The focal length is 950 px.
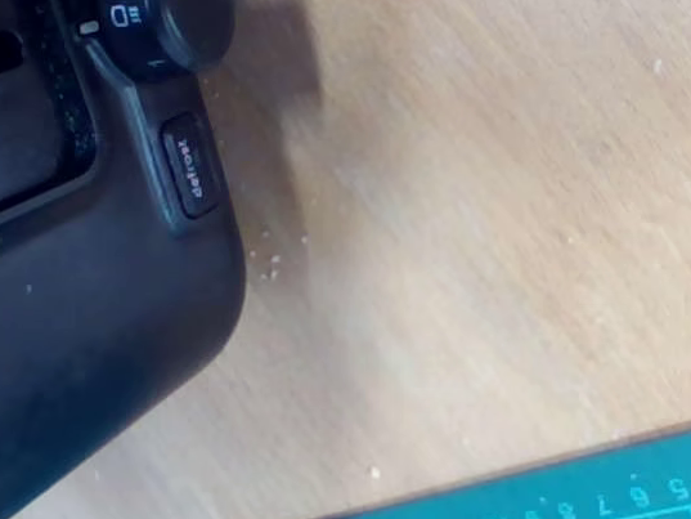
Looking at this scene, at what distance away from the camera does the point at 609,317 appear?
0.305 meters

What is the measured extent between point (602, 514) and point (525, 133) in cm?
13.7

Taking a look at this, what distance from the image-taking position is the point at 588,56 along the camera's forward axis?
27.8cm

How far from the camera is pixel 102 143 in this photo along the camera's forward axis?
0.873 ft

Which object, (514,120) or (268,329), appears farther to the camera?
(268,329)

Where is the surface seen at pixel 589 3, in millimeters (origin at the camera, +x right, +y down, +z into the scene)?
(69, -72, 274)

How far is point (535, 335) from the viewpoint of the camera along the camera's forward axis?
321 mm

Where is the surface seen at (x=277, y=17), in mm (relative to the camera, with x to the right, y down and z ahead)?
(-23, -80, 326)

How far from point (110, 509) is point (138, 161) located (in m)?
0.255

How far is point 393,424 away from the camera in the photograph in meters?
0.366

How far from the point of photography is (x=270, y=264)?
1.203ft

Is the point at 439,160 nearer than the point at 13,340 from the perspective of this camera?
No

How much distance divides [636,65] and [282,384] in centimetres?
18.9

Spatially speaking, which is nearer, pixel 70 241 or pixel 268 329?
pixel 70 241

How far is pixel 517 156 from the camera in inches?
11.84

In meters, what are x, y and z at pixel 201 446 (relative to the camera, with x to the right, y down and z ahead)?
(-0.065, 0.084, 0.426)

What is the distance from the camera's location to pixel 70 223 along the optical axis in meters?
0.259

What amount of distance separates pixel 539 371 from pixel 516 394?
0.54 inches

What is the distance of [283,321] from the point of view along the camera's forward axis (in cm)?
37.4

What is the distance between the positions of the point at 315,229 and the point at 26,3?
12.9 centimetres

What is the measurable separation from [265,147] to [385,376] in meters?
0.096
